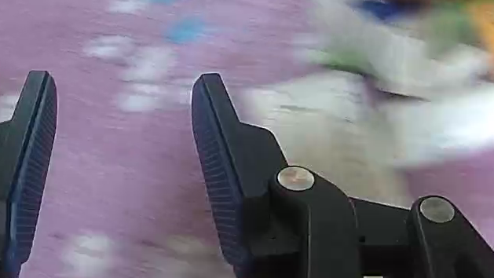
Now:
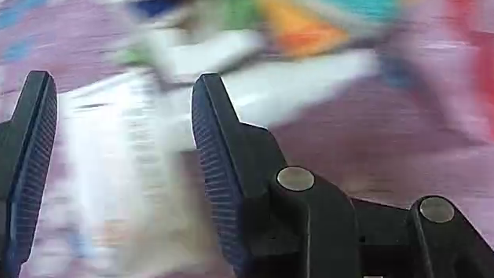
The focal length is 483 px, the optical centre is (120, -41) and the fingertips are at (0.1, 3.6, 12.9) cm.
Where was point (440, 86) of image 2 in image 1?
out of view
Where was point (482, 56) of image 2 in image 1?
out of view
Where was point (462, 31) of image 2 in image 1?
out of view
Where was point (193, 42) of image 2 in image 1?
[423, 53]
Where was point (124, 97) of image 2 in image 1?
[328, 102]
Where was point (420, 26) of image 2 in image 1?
out of view
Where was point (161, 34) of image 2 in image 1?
[394, 39]
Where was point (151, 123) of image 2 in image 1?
[364, 134]
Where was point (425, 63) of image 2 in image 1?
out of view
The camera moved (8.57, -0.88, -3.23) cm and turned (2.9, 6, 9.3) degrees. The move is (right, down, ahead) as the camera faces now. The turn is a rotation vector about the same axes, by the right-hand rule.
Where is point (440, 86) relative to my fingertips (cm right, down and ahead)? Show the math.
Same point in image 1: out of view, so can't triangulate
Depth by eye ≈ 15.9 cm
Right of the camera ≈ 12.9 cm
Down from the camera ≈ 5.1 cm
From the fingertips = (right, down, depth) - fingertips = (12.9, 5.1, 15.9) - (0.1, 3.6, 12.9) = (12.8, 1.5, 3.0) cm
If I closed now, would that point be between the fingertips? no
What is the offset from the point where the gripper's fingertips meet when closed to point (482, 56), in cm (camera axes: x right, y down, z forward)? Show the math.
Same point in image 1: out of view, so can't triangulate
Depth by eye ≈ 14.9 cm
Right of the camera ≈ 14.4 cm
Down from the camera ≈ 3.9 cm
From the fingertips = (right, down, depth) - fingertips = (14.4, 3.9, 14.9) - (0.1, 3.6, 12.9) = (14.3, 0.3, 2.0) cm
If I closed now, would that point be between the fingertips? no
